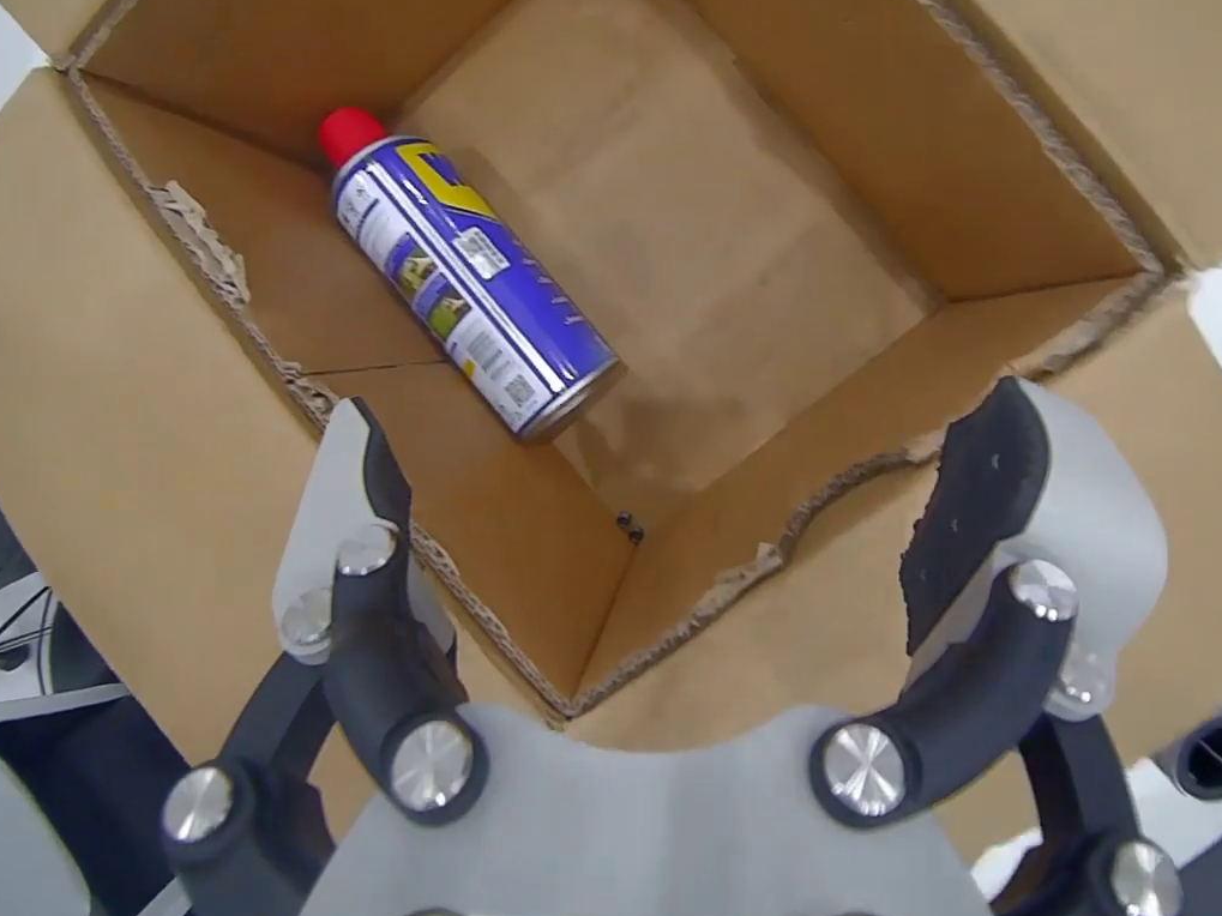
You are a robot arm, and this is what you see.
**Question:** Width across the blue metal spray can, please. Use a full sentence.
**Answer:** To grasp the blue metal spray can, the gripper must open about 6 cm.

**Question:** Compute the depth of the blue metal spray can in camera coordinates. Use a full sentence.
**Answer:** The range from the camera to the blue metal spray can is 27 cm.

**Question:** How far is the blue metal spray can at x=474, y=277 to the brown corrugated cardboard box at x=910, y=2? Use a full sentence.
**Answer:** As the crow flies, the blue metal spray can to the brown corrugated cardboard box is 21 cm.

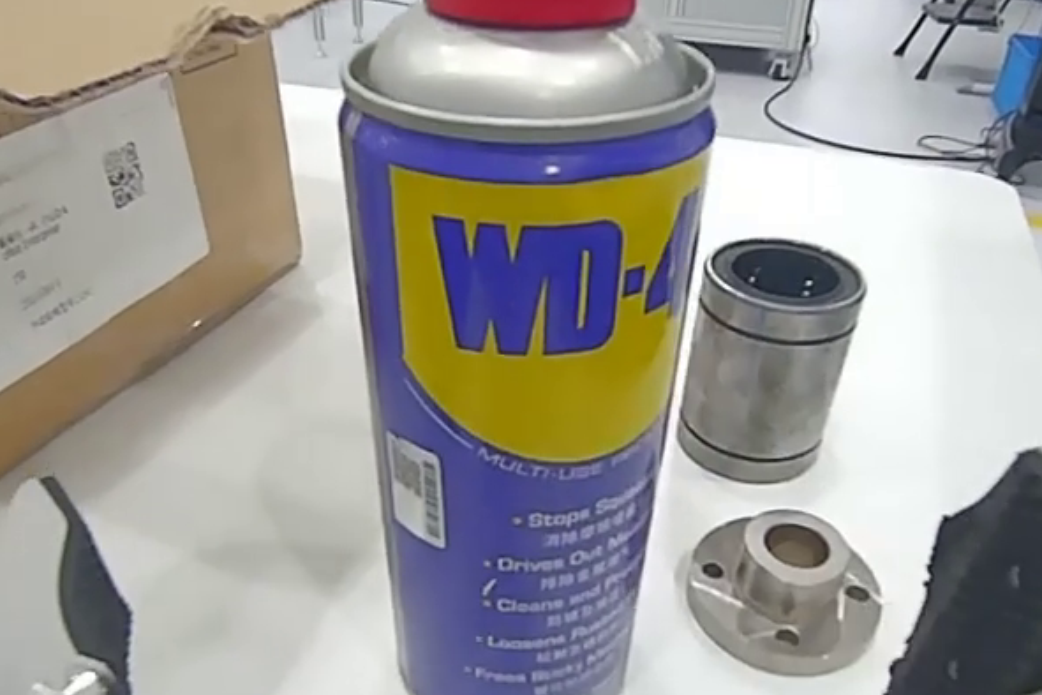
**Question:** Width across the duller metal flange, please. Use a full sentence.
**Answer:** To grasp the duller metal flange, the gripper must open about 5 cm.

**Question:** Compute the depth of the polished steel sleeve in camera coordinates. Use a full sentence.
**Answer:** The range from the camera to the polished steel sleeve is 27 cm.

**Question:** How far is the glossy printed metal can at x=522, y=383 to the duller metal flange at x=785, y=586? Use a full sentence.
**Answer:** As the crow flies, the glossy printed metal can to the duller metal flange is 12 cm.

